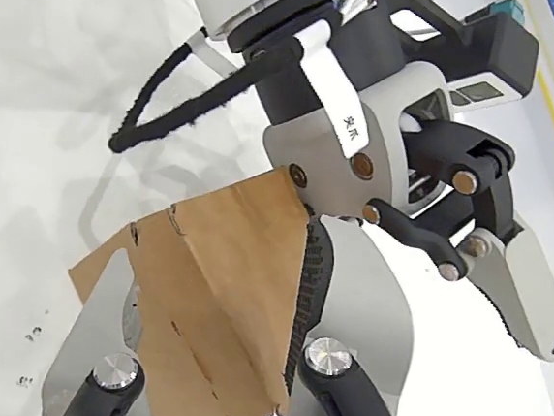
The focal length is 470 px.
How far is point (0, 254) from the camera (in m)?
0.20
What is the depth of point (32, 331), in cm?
20.3
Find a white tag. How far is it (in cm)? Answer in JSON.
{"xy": [323, 71], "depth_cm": 14.9}
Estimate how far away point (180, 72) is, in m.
0.28
